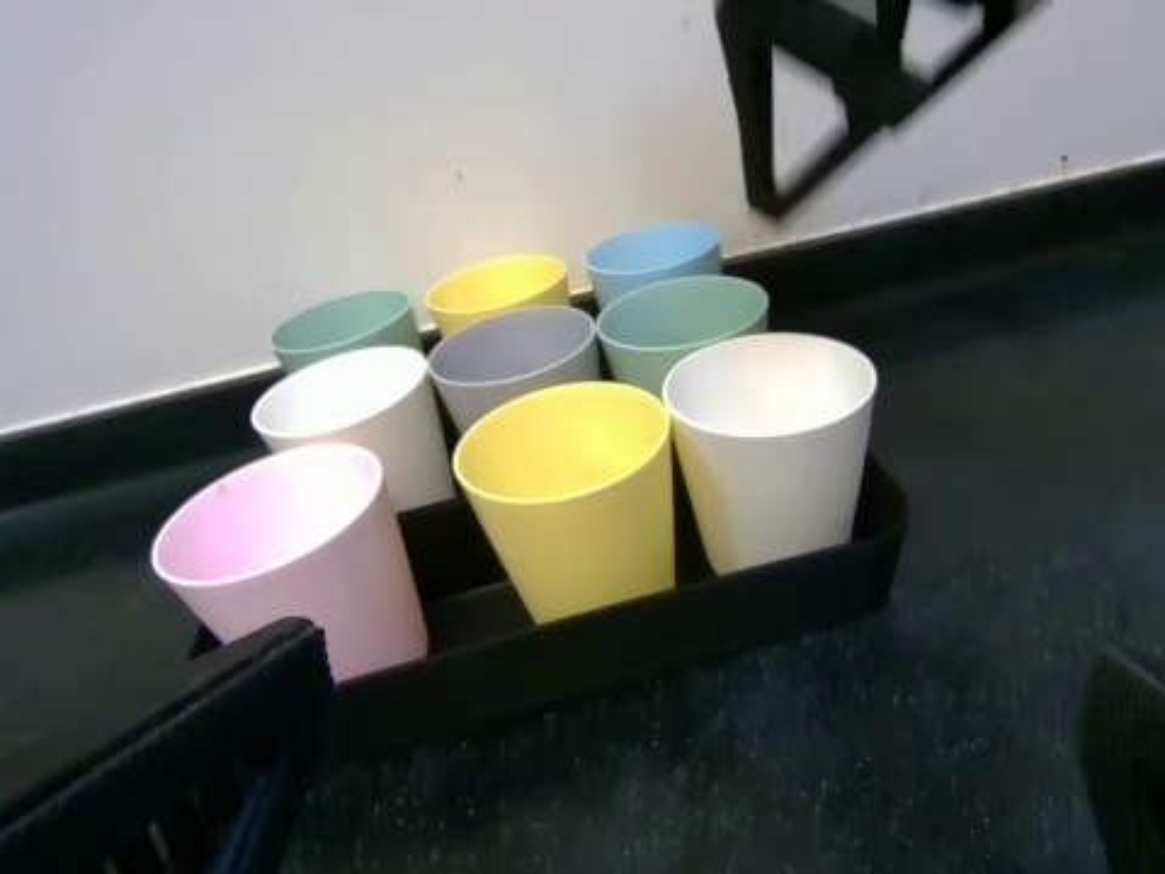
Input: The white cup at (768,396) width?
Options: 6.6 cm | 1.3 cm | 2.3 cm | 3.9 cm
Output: 6.6 cm
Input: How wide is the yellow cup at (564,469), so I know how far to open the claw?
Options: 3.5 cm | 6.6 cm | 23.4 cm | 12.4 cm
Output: 6.6 cm
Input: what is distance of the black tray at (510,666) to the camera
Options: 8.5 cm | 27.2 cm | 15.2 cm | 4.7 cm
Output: 27.2 cm
